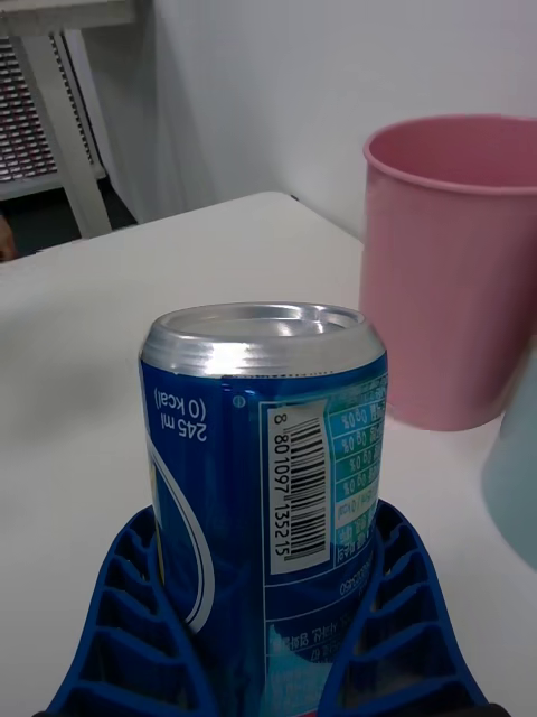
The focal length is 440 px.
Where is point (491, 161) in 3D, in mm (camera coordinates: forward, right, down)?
(371, 194, -170)

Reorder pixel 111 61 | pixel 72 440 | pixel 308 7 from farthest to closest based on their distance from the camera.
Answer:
pixel 111 61
pixel 308 7
pixel 72 440

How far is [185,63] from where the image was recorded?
1.079m

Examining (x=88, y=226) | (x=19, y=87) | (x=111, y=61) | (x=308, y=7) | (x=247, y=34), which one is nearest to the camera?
(x=308, y=7)

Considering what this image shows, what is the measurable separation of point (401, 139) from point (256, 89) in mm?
568

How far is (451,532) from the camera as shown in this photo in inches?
12.85

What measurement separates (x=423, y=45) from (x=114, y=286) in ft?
1.558

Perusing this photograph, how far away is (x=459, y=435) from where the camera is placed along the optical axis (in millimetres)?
392

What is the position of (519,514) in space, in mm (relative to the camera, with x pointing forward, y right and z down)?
(298, 175, 105)

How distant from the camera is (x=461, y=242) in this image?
0.275 metres

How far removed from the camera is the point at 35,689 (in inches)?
10.66

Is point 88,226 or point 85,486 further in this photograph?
point 88,226

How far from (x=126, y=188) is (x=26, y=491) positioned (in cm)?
248.3

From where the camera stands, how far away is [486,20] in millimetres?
402

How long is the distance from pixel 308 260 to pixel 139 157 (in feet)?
5.273

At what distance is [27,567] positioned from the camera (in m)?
0.328

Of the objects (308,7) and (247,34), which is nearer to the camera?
(308,7)

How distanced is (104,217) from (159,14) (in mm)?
635

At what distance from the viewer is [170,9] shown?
1048mm

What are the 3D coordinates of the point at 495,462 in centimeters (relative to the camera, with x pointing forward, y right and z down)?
(32.8, 17.4, 7.5)

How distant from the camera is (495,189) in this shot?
24.5 cm

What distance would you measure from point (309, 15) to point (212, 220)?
12.84 inches

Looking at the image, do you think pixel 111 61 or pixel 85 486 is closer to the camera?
pixel 85 486
